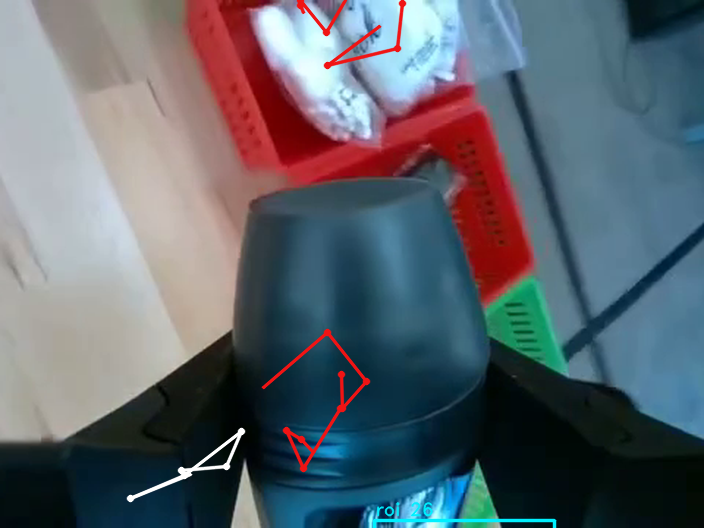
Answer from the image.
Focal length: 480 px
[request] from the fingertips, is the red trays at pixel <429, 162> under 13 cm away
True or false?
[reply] False.
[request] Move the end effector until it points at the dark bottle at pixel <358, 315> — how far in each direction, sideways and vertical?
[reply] 0.3 cm to the left, 2.3 cm up.
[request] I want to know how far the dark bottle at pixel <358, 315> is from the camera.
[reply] 7.3 cm.
